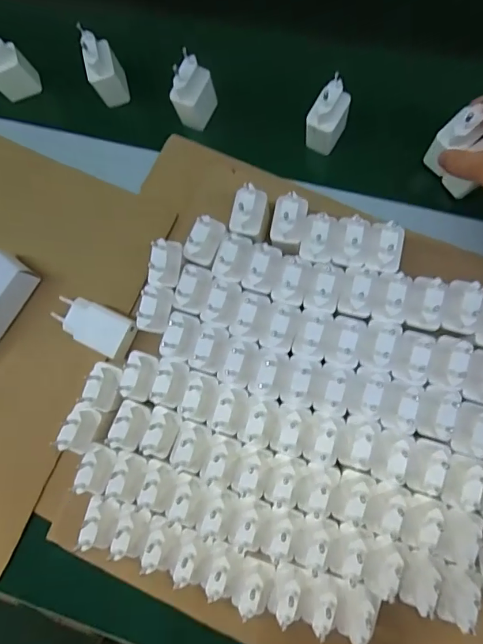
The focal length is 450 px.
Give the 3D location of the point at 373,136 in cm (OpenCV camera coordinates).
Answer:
(13.8, -19.4, 46.8)

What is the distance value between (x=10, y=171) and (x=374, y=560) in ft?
1.972

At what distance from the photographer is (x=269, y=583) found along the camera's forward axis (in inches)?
13.80

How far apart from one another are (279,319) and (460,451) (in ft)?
0.564

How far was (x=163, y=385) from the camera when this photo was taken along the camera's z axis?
356mm

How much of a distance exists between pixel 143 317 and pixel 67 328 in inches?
3.65

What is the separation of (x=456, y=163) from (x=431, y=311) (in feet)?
0.420

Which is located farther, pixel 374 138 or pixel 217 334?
pixel 374 138

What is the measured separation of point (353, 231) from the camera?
351 mm

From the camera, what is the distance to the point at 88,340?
0.405 meters

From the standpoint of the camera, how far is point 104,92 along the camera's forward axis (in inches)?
17.93

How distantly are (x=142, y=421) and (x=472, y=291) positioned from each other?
10.97 inches

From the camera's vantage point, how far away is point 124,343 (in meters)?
0.408

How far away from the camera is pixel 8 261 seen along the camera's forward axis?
0.419 m

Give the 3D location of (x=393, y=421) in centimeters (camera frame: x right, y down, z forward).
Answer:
(11.9, 7.8, 35.0)

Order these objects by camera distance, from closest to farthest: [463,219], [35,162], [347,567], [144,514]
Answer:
[347,567] < [144,514] < [463,219] < [35,162]

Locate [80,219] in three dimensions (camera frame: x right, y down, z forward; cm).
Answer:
(-23.5, -15.1, 65.4)

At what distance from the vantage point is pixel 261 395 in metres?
0.368

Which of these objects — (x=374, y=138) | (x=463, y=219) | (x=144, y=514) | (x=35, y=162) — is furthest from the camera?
(x=35, y=162)

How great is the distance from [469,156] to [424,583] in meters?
0.324

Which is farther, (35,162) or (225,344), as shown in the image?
(35,162)

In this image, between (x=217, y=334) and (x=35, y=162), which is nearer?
(x=217, y=334)

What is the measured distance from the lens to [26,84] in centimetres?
46.8
